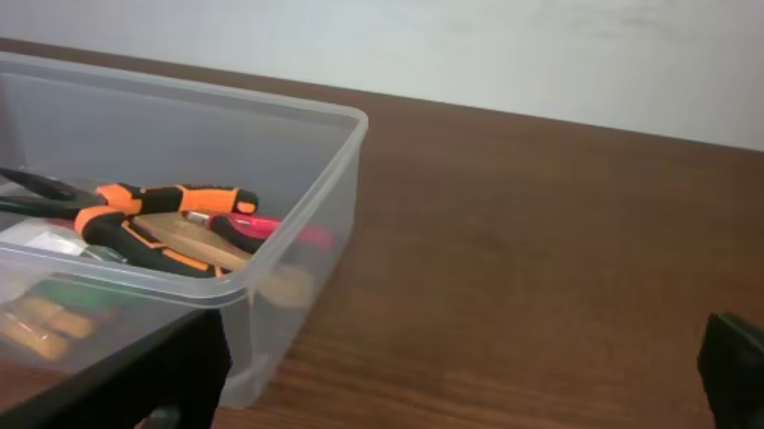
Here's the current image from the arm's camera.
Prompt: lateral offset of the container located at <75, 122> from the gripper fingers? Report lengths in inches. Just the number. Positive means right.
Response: -12.1

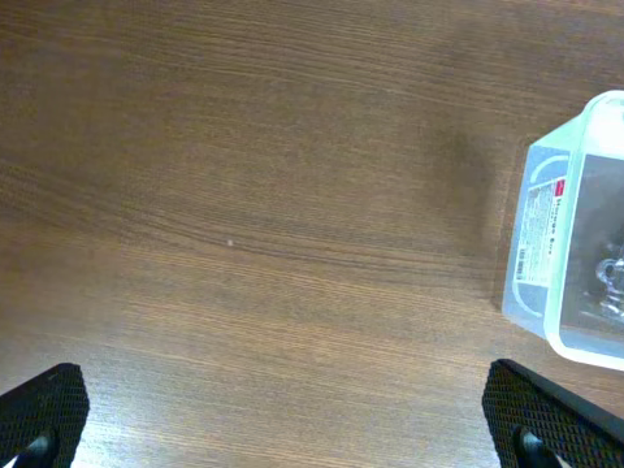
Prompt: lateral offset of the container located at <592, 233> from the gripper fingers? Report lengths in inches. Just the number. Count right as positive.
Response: +10.7

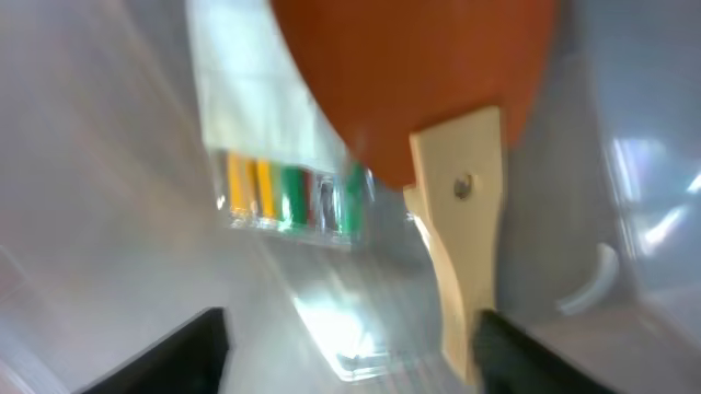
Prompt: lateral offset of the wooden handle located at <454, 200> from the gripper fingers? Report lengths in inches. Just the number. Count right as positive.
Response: +1.5

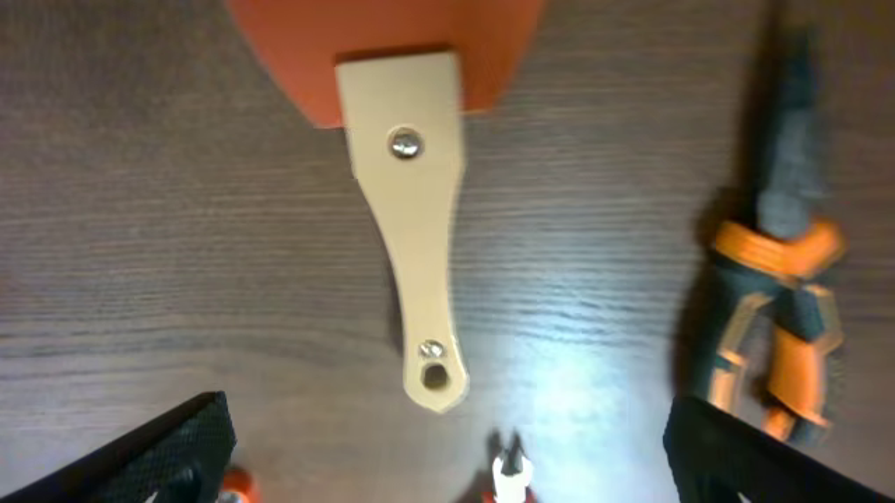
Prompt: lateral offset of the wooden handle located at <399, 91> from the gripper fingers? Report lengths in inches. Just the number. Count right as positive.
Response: -0.5

